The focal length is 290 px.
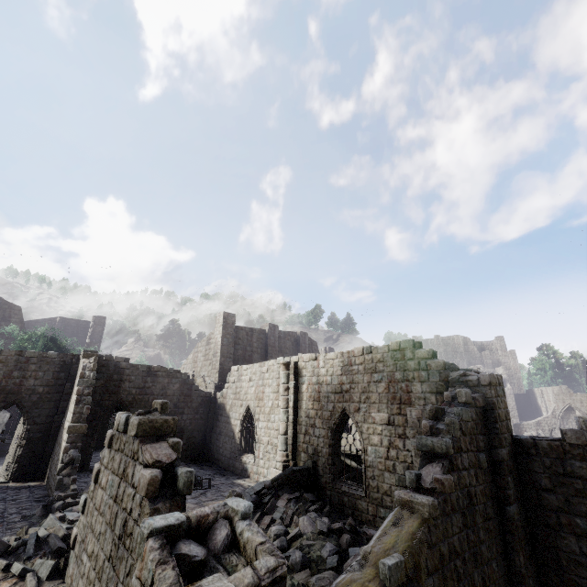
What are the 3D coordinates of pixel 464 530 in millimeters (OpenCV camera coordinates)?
(4143, 5743, 7109)

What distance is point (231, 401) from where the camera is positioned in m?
21.6

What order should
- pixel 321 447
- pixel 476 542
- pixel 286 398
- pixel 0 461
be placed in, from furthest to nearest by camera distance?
pixel 0 461
pixel 286 398
pixel 321 447
pixel 476 542

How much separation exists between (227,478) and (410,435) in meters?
12.3

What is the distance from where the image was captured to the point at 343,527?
916cm

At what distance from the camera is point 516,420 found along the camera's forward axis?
52906 millimetres

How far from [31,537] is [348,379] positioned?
11.9 meters

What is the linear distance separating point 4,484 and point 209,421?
11.4 meters

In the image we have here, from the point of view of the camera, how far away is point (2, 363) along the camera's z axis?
16.6m

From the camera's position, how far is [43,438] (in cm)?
1683

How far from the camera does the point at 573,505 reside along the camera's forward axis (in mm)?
8422

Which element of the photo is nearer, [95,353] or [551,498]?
[551,498]

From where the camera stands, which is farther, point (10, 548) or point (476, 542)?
point (10, 548)

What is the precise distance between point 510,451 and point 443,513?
4186mm

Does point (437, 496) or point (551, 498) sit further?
point (551, 498)

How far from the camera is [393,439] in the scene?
11.7m

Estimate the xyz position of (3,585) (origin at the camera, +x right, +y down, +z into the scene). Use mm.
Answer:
(-6989, 7033, 7066)

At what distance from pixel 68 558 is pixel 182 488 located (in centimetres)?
599

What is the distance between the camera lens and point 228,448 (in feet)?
66.7

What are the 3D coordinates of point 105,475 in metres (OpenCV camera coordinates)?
(-4.34, 4.21, 6.79)

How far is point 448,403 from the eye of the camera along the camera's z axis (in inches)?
364

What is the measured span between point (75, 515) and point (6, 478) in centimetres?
1062

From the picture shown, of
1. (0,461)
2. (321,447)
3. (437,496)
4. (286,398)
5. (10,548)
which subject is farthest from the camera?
(0,461)
